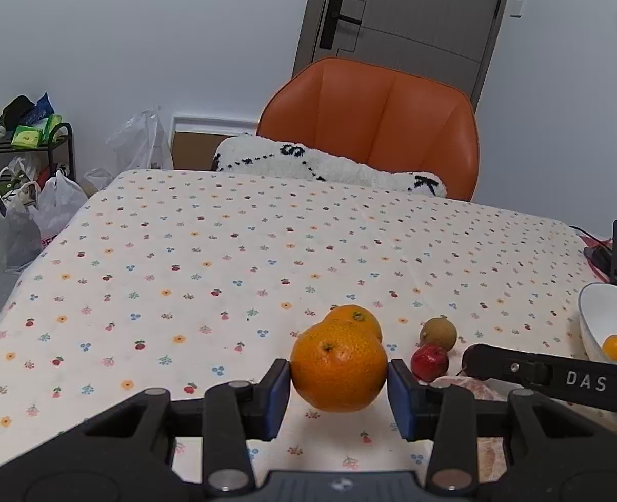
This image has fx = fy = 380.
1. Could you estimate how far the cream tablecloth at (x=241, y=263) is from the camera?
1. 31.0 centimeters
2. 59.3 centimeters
1.
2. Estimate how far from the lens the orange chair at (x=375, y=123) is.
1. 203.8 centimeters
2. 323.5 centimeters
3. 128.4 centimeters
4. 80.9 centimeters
4.
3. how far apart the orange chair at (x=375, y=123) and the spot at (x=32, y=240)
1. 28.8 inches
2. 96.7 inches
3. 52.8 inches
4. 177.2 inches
3.
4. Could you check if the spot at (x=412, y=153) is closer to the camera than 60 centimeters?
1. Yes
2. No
2.
